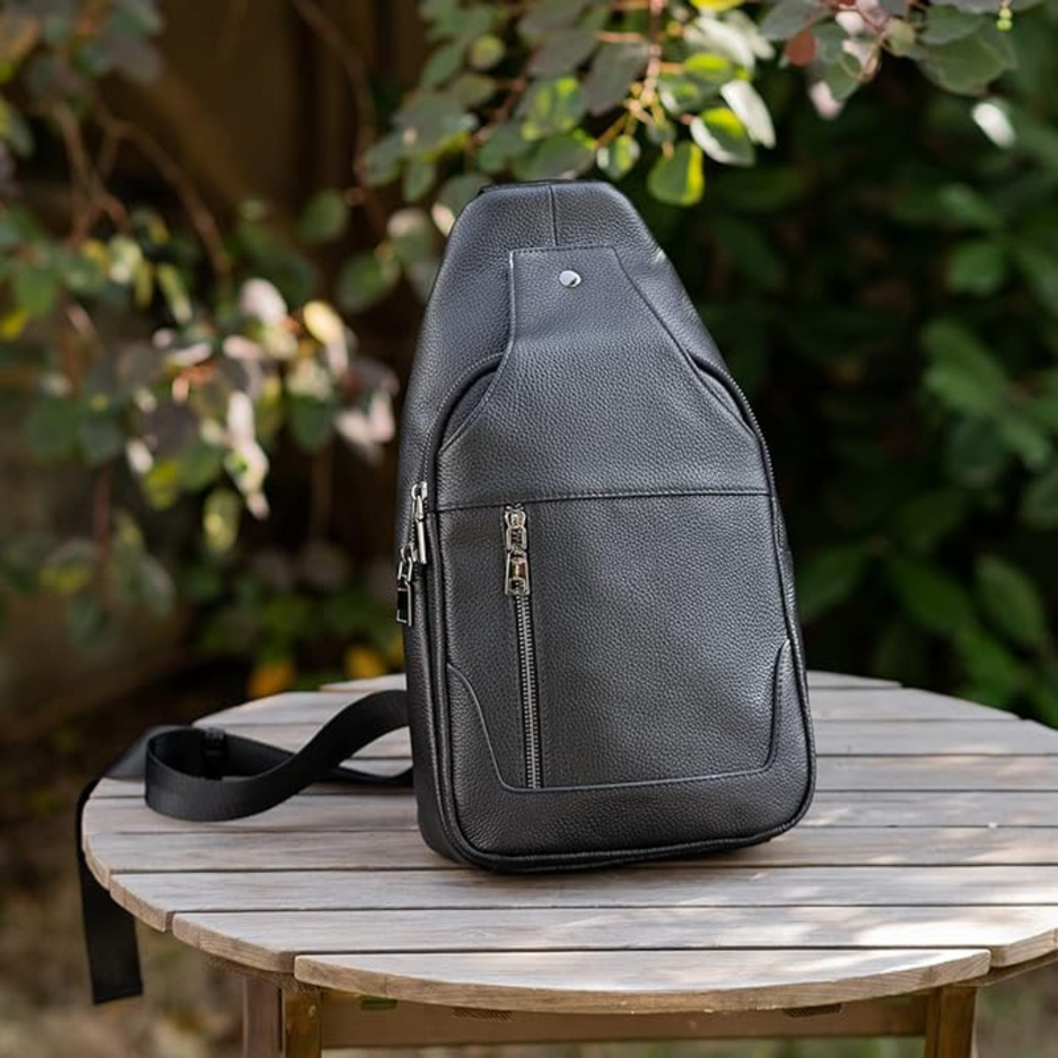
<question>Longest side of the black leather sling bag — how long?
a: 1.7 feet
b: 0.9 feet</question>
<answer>b</answer>
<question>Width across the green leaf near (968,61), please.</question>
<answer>0.1 feet</answer>
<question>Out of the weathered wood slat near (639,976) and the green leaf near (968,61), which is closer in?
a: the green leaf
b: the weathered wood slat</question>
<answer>b</answer>
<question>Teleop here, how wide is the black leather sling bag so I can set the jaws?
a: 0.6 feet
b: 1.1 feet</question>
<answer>a</answer>
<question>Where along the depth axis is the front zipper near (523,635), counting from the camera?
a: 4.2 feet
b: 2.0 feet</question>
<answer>a</answer>
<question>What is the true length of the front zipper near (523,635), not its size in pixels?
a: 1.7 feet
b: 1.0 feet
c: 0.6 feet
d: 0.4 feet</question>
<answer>d</answer>
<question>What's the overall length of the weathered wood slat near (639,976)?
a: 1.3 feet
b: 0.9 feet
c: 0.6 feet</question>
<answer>b</answer>
